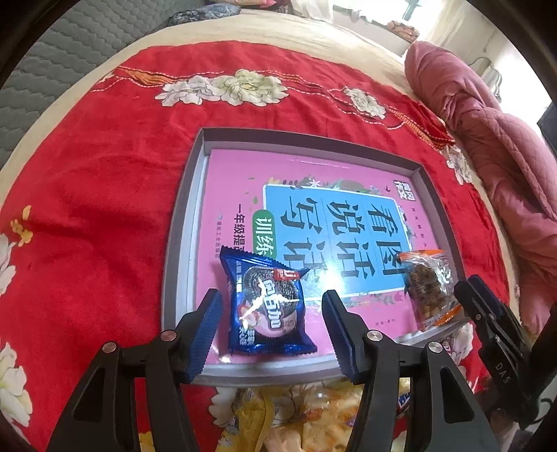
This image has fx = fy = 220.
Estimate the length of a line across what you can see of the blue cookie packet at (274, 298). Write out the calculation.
Physical span ≈ 5.0 cm
Endpoints: (230, 303), (303, 296)
Apparent span = √((303 − 230)² + (303 − 296)²) = 73 px
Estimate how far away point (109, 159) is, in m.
0.173
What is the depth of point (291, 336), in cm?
13.0
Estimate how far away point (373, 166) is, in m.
0.251
